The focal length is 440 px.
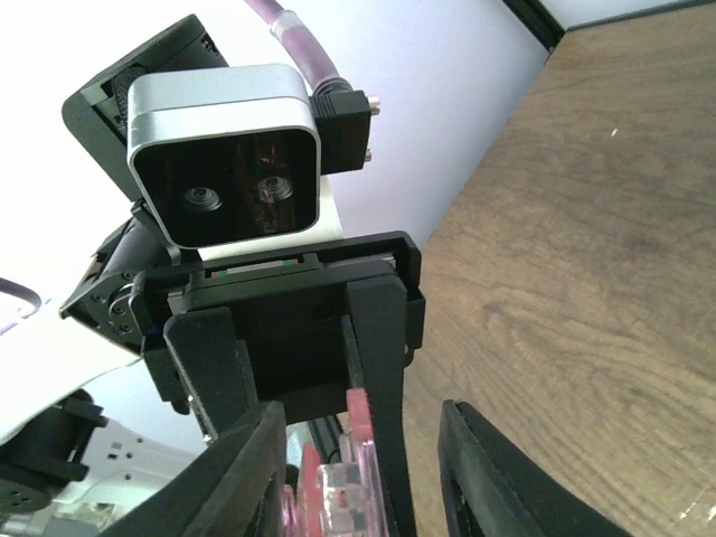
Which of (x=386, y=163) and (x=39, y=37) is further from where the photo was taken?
(x=386, y=163)

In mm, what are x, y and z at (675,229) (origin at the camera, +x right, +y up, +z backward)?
(295, 36, -399)

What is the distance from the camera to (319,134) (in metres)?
0.103

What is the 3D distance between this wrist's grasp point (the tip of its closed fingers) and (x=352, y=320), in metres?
0.041

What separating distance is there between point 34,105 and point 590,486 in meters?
0.752

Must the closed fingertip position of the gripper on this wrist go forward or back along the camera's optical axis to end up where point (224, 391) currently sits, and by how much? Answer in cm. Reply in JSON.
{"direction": "forward", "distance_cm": 2.2}

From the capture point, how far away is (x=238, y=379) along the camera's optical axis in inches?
4.67

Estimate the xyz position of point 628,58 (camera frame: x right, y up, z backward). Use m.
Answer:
(0.345, 0.266, -0.548)

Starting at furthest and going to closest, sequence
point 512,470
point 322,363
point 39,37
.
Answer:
point 39,37
point 322,363
point 512,470

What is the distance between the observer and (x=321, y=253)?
0.507ft

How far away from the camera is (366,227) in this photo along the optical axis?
0.765 meters

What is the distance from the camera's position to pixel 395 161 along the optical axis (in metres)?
0.738

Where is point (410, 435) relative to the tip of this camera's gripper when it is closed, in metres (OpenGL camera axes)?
(0.067, -0.179, -0.459)

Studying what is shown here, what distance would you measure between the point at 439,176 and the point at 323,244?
65.3 cm

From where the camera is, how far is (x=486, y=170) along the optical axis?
0.687 meters

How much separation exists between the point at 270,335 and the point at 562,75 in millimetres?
671

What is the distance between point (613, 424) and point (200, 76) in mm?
407

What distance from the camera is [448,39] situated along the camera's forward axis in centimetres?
69.6

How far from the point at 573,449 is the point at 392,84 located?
1.858 ft

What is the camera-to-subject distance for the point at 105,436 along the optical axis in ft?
1.277

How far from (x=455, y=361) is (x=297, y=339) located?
426 mm

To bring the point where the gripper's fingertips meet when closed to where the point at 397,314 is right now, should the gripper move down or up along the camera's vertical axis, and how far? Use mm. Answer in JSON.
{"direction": "up", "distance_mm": 20}

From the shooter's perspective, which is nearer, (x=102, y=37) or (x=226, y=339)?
(x=226, y=339)

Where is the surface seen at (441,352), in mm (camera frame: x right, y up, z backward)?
(113, -112, -578)

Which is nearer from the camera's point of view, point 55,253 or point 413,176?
point 55,253

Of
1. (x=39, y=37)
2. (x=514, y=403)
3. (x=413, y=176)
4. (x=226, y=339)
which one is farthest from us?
(x=413, y=176)

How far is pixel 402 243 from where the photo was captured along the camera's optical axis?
6.36 inches
